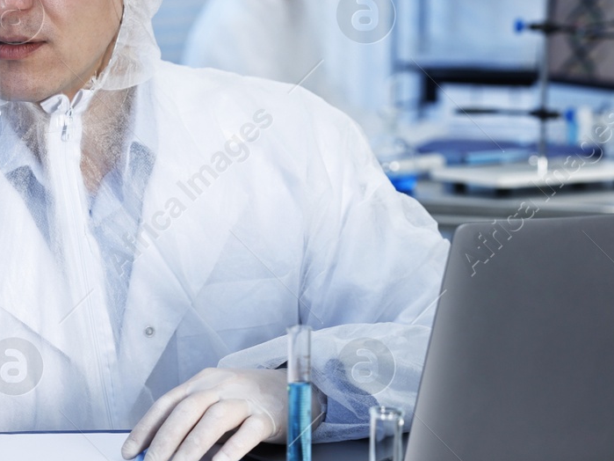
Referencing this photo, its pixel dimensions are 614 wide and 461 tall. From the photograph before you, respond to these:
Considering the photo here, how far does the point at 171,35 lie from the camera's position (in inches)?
161

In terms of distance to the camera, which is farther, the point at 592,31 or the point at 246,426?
the point at 592,31

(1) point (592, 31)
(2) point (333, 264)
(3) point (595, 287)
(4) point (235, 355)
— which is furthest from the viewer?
(1) point (592, 31)

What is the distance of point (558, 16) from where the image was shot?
3.30 metres

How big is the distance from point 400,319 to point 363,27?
132 inches

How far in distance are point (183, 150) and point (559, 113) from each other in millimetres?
1447

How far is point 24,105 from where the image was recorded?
148 centimetres

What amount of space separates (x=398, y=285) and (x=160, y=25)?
2.69 metres

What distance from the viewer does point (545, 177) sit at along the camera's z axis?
8.76 ft

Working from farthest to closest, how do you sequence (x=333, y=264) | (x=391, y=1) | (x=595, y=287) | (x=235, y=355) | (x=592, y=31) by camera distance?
(x=391, y=1)
(x=592, y=31)
(x=333, y=264)
(x=235, y=355)
(x=595, y=287)

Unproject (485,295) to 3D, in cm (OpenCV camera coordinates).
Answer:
(12, 4, 94)

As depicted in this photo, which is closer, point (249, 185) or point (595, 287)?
point (595, 287)

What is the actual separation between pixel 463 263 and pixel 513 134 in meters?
2.60

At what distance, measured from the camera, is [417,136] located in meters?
3.23

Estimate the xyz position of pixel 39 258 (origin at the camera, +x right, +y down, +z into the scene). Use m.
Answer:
(-0.30, 0.03, 1.47)

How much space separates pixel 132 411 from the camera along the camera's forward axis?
1.47 metres

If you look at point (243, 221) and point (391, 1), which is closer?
point (243, 221)

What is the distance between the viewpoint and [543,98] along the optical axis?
9.41ft

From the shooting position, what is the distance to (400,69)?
4.58 metres

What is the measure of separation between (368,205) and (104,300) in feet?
1.09

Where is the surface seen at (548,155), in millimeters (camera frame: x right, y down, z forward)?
(513, -161, 2900)

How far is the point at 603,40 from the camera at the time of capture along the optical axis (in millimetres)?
3275

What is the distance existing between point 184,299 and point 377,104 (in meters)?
3.27
